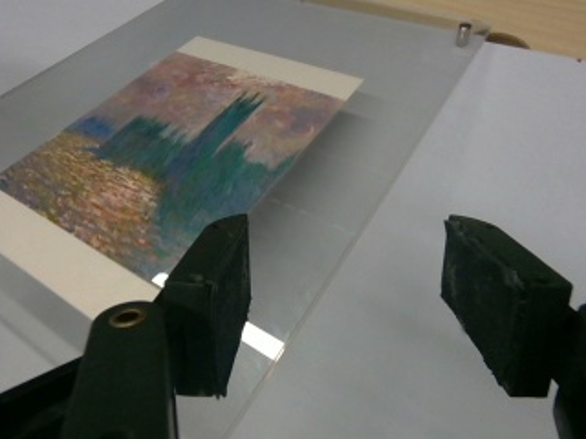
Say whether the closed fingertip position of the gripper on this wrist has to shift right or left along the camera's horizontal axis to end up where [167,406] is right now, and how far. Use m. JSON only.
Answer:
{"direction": "left", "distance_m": 0.031}

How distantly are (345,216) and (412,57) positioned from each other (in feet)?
0.430

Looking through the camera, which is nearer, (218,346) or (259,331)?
(218,346)

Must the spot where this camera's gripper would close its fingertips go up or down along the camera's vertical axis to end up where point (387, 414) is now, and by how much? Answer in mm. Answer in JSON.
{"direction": "down", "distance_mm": 74}

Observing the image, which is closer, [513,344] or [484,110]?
[513,344]

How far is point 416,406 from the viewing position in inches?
6.49

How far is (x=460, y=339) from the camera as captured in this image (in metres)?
0.174

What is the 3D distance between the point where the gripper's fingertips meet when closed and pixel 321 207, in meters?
0.112

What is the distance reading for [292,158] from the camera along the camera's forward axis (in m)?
0.183

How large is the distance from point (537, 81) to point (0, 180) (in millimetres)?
302

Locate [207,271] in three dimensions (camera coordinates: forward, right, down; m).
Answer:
(0.075, -0.016, 0.010)

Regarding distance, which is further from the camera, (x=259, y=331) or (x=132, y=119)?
(x=132, y=119)

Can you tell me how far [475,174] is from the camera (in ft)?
0.698

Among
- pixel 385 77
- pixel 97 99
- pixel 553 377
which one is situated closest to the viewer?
pixel 553 377

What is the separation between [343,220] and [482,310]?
0.138 metres

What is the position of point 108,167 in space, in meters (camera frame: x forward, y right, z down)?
(0.198, -0.089, -0.025)

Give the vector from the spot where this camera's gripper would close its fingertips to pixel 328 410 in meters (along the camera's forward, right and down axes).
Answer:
(0.060, 0.001, 0.075)

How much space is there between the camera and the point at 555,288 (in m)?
0.065

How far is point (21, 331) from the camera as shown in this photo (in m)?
0.221

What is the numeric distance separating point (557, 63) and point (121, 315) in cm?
28.1

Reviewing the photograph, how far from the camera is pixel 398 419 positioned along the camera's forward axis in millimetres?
164

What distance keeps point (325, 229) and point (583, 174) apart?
13.9cm

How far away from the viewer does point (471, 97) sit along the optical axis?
23.9 cm

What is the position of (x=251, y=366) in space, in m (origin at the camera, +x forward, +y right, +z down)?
(0.187, -0.019, 0.069)

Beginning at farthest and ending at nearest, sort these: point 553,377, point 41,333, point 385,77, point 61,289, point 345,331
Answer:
1. point 385,77
2. point 41,333
3. point 345,331
4. point 61,289
5. point 553,377

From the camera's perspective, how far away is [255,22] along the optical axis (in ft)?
1.048

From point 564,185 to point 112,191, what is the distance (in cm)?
22.5
